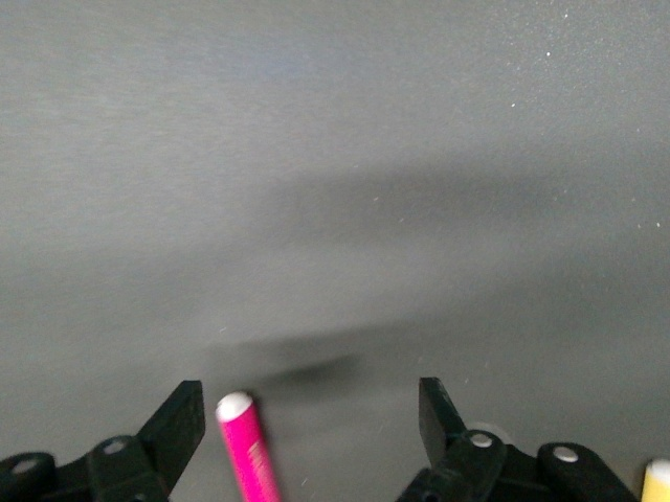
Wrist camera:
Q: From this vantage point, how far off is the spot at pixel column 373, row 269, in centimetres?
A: Close to 18.5 centimetres.
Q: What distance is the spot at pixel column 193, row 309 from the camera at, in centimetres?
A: Looks like 18.7 centimetres.
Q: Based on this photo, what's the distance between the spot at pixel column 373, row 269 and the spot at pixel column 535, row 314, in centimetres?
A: 8.2 centimetres
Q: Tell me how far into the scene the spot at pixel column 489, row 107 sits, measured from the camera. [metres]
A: It's roughly 0.168 metres from the lens.
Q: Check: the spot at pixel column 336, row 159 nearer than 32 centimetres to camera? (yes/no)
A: Yes
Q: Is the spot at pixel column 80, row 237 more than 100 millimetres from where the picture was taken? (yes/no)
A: Yes
